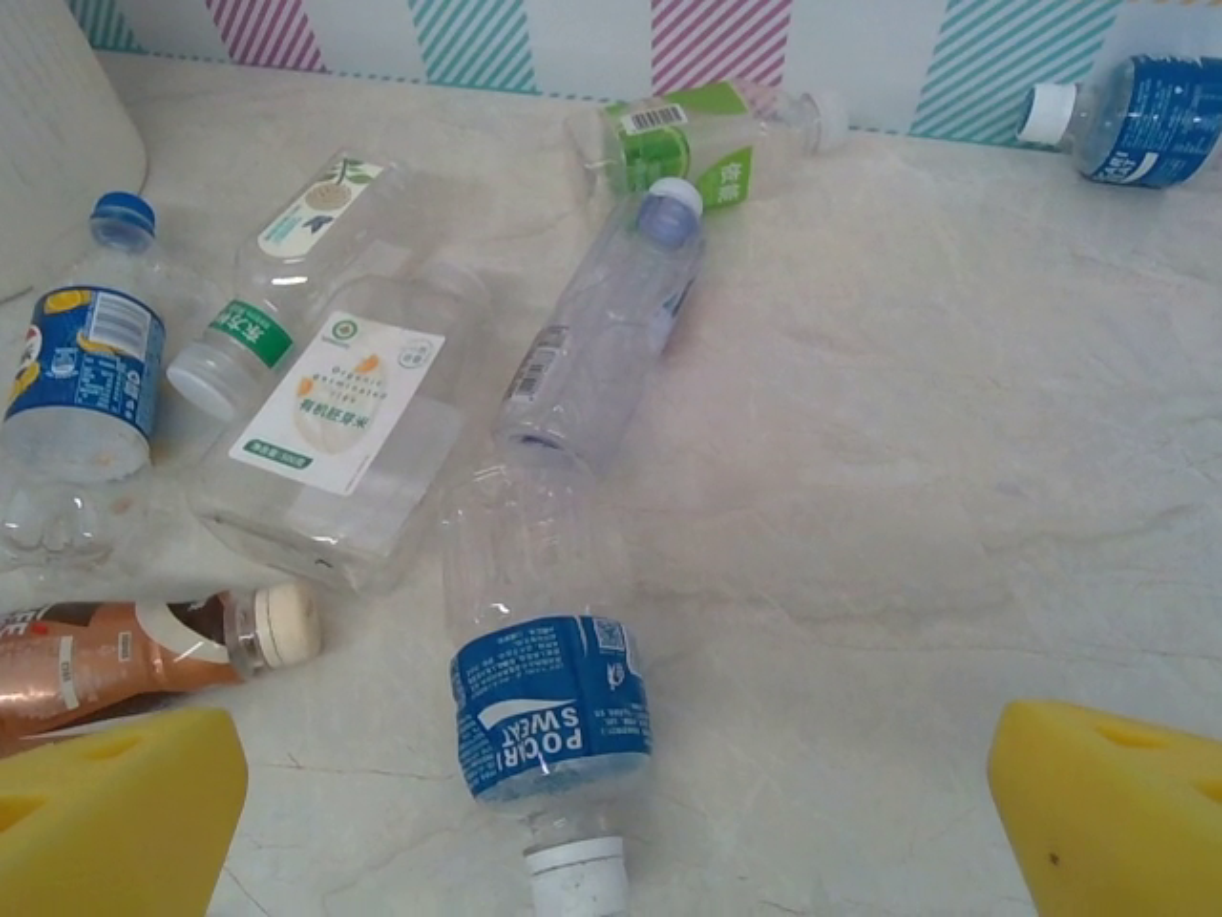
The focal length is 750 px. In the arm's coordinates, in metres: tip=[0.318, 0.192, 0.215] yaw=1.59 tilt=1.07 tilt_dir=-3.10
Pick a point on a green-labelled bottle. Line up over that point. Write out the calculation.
Green-labelled bottle: pixel (707, 140)
Going straight down, the gripper lands at: (641, 895)
Gap right in the image ≈ 0.048 m
Gap up in the image ≈ 0.347 m
Image right, in the arm's axes = (cos(yaw), sin(yaw)) = (cos(1.59), sin(1.59)) = (-0.019, 1.000)
Image up, in the arm's axes = (-sin(yaw), cos(yaw)) = (-1.000, -0.019)
Move = gap right × image right + gap up × image up = 0.048 × (-0.019, 1.000) + 0.347 × (-1.000, -0.019) = (-0.348, 0.041) m
New position = tip + move = (0.318, 0.192) + (-0.348, 0.041) = (-0.030, 0.233) m
Distance to move = √((-0.348)² + 0.041²) = 0.350 m
Lined up already (within 0.02 m)? 0.350 ≥ 0.02, so no
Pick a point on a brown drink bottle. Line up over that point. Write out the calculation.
Brown drink bottle: pixel (113, 650)
Going straight down, the gripper lands at: (641, 895)
Gap right in the image ≈ -0.190 m
Gap up in the image ≈ 0.075 m
Image right, in the arm's axes = (cos(yaw), sin(yaw)) = (cos(1.59), sin(1.59)) = (-0.019, 1.000)
Image up, in the arm's axes = (-sin(yaw), cos(yaw)) = (-1.000, -0.019)
Move = gap right × image right + gap up × image up = -0.190 × (-0.019, 1.000) + 0.075 × (-1.000, -0.019) = (-0.071, -0.191) m
New position = tip + move = (0.318, 0.192) + (-0.071, -0.191) = (0.247, 0.001) m
Distance to move = √((-0.071)² + (-0.191)²) = 0.204 m
Lined up already (within 0.02 m)? 0.204 ≥ 0.02, so no
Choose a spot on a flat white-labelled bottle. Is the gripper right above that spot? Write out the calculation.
Flat white-labelled bottle: pixel (342, 413)
Going straight down, the gripper lands at: (641, 895)
Gap right in the image ≈ -0.121 m
Gap up in the image ≈ 0.174 m
Image right, in the arm's axes = (cos(yaw), sin(yaw)) = (cos(1.59), sin(1.59)) = (-0.019, 1.000)
Image up, in the arm's axes = (-sin(yaw), cos(yaw)) = (-1.000, -0.019)
Move = gap right × image right + gap up × image up = -0.121 × (-0.019, 1.000) + 0.174 × (-1.000, -0.019) = (-0.172, -0.124) m
New position = tip + move = (0.318, 0.192) + (-0.172, -0.124) = (0.146, 0.068) m
Distance to move = √((-0.172)² + (-0.124)²) = 0.212 m
Lined up (within 0.02 m)? 0.212 ≥ 0.02, so no
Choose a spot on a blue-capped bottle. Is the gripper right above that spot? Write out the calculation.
Blue-capped bottle: pixel (86, 373)
Going straight down, the gripper lands at: (641, 895)
Gap right in the image ≈ -0.243 m
Gap up in the image ≈ 0.201 m
Image right, in the arm's axes = (cos(yaw), sin(yaw)) = (cos(1.59), sin(1.59)) = (-0.019, 1.000)
Image up, in the arm's axes = (-sin(yaw), cos(yaw)) = (-1.000, -0.019)
Move = gap right × image right + gap up × image up = -0.243 × (-0.019, 1.000) + 0.201 × (-1.000, -0.019) = (-0.196, -0.247) m
New position = tip + move = (0.318, 0.192) + (-0.196, -0.247) = (0.122, -0.055) m
Distance to move = √((-0.196)² + (-0.247)²) = 0.315 m
Lined up (within 0.02 m)? 0.315 ≥ 0.02, so no
